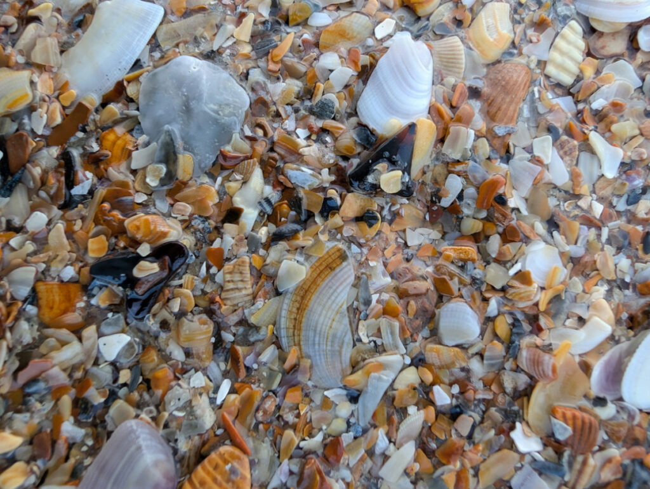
Question: How far is the white shell fragment at (398,84) from where the picture was taken? [cm] No need to be exact. Number only.
Answer: 12

Question: Tell me how far into the scene the seashell at (320,318) sits, measured from the camera. [cm] No need to be exact. Number only.
Answer: 11

Question: What's the camera's distance to the spot at (80,151)? [cm] No need to be exact. Number only.
Answer: 12

Question: How far do you reckon the seashell at (320,318) is from the white shell fragment at (398,84)? [cm] No need to be exact. Number only.
Answer: 5

Question: What distance separates the spot at (530,333) from the camera? [cm] No need to be exact. Number only.
Answer: 12

